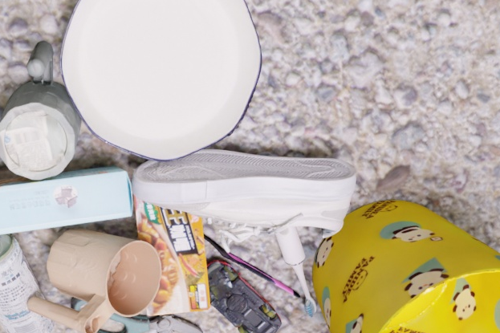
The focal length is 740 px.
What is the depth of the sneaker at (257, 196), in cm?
80.6
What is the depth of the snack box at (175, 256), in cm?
85.0
